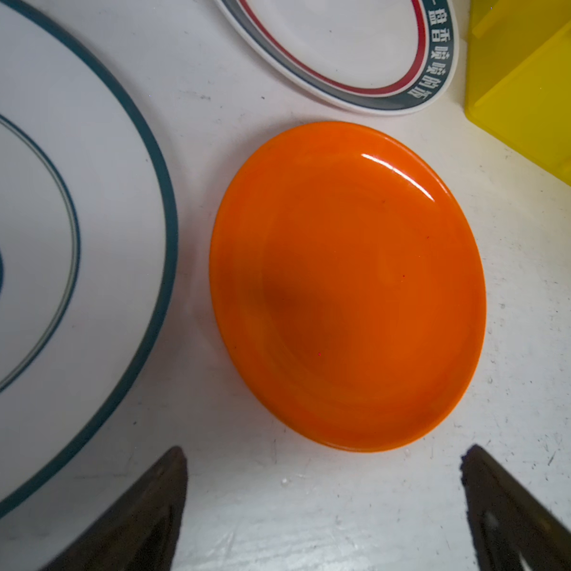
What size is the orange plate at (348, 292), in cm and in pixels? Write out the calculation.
Physical size ≈ 14.9 cm
Opposite edges: (285, 132), (410, 441)
Apparent size = sqrt((410 - 285)^2 + (441 - 132)^2) = 333 px
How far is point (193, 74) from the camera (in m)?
0.16
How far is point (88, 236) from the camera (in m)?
0.12
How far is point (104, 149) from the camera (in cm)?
12.5
